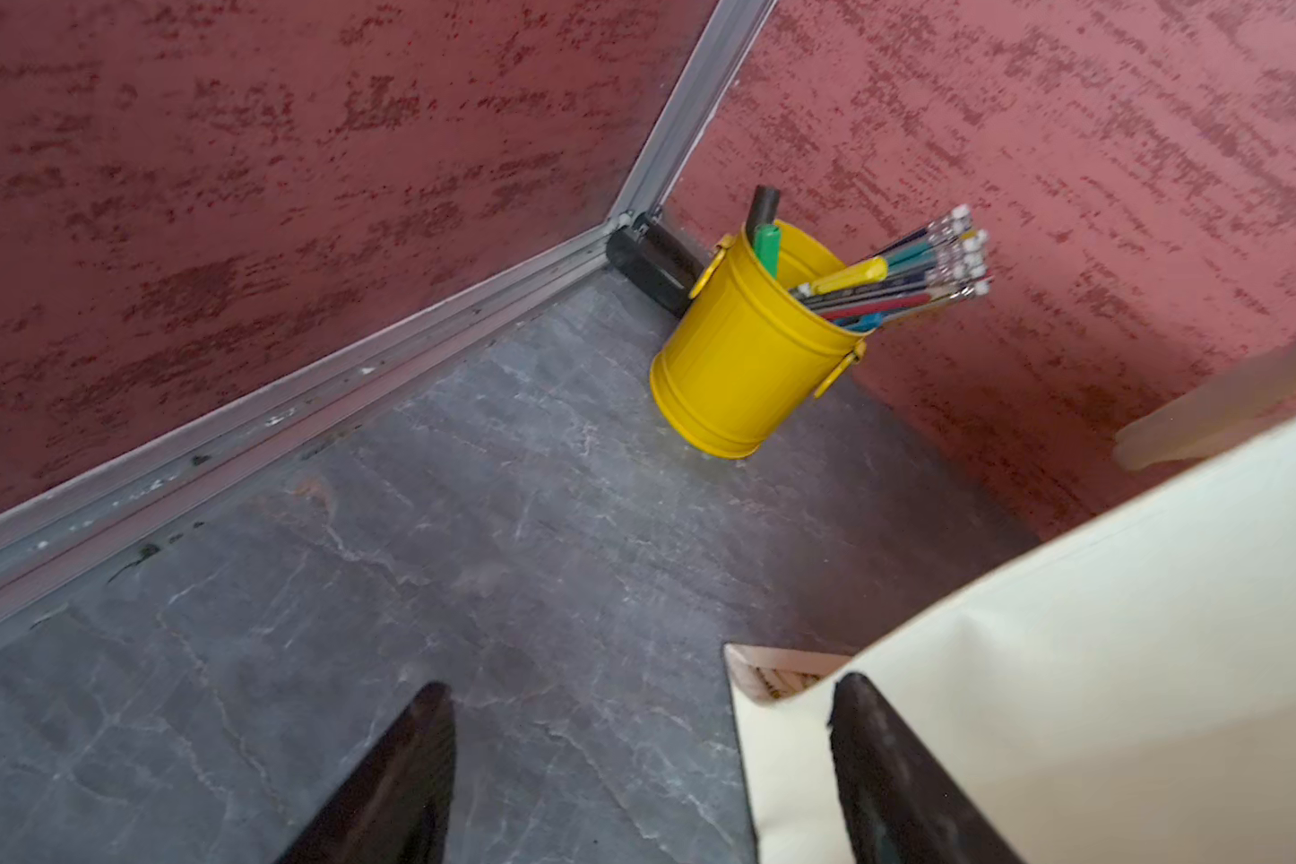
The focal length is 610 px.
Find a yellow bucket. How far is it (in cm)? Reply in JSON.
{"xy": [750, 351], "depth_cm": 34.3}
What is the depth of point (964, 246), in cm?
29.8
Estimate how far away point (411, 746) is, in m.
0.085
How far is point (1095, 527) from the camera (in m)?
0.173
